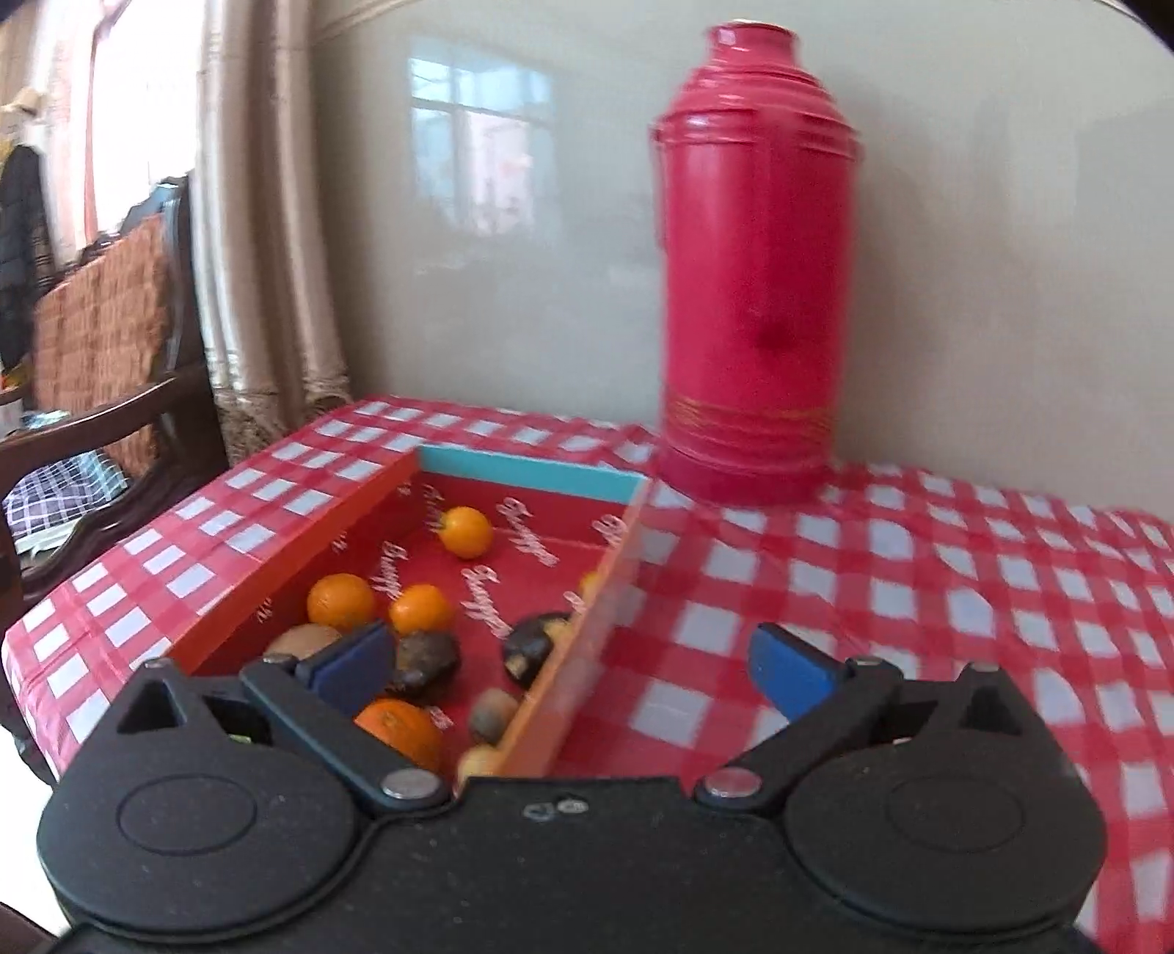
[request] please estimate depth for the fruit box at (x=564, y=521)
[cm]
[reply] The depth is 35.0 cm.
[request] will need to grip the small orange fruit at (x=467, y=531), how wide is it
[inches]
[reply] Close to 1.4 in.
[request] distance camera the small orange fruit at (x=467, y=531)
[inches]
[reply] It's roughly 13.2 in from the lens.
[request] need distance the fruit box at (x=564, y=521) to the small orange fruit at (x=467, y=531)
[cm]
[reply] approx 6.2 cm
